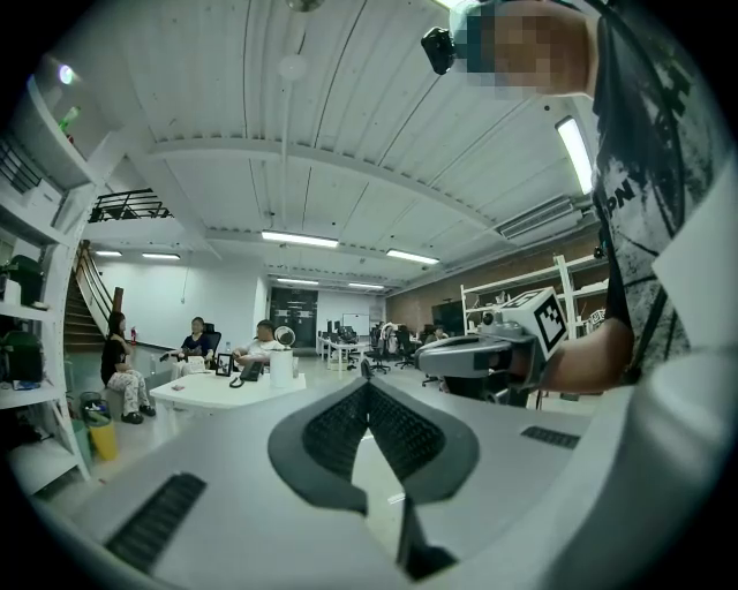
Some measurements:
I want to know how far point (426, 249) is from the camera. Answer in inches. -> 151.9 inches from the camera.
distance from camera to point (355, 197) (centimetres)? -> 228.2 centimetres from the camera.
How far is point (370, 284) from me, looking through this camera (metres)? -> Roughly 5.318 metres.
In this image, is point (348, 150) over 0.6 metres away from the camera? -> Yes
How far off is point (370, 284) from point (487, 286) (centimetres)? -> approx 322.5 centimetres
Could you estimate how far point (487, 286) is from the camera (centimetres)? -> It's about 297.5 centimetres away.
